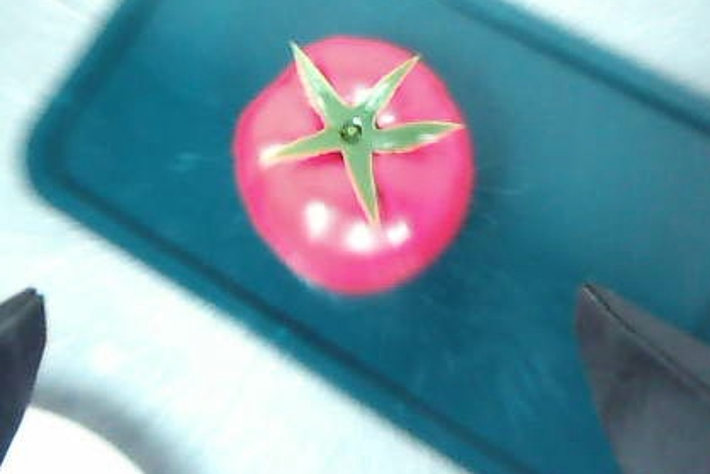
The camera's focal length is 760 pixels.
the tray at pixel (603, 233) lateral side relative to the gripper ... Right
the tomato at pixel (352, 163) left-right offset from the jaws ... 1.1 centimetres right
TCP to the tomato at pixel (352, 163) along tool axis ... 9.8 centimetres
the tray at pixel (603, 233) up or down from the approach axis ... Down
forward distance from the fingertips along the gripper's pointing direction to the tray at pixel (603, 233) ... 14.1 centimetres
